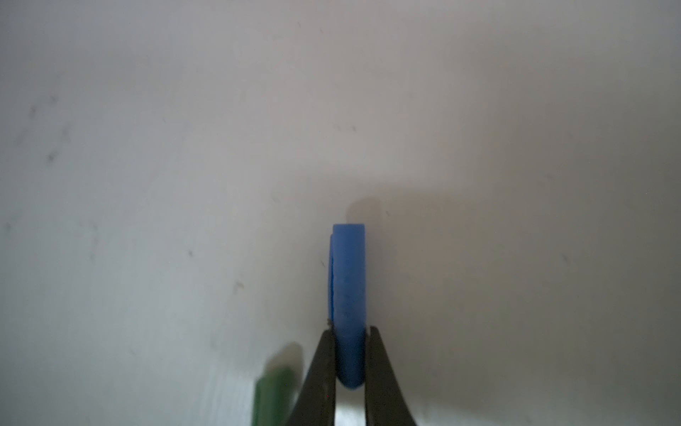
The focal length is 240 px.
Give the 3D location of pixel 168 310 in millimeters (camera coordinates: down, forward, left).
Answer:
(45, 111, 84)

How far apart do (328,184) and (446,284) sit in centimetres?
6.5

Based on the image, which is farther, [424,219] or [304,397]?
[424,219]

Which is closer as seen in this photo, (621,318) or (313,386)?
(313,386)

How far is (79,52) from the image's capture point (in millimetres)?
133

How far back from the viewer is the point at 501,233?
0.100 m

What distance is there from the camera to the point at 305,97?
0.376 feet

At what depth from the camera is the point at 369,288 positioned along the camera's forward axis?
105 millimetres

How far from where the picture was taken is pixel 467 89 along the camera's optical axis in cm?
10.8

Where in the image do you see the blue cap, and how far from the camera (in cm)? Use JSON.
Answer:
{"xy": [348, 288], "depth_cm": 8.4}

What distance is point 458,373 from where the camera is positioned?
0.098m

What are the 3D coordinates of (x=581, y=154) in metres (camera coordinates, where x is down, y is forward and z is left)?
(-0.020, 0.100, -0.097)

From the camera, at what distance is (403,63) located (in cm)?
11.2

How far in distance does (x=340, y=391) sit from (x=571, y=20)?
184mm

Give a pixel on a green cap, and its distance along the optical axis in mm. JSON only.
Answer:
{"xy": [274, 391], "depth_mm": 96}

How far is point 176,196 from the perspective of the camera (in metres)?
0.116

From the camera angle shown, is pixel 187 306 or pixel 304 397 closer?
pixel 304 397

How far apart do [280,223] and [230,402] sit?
77mm

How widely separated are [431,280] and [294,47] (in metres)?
0.122
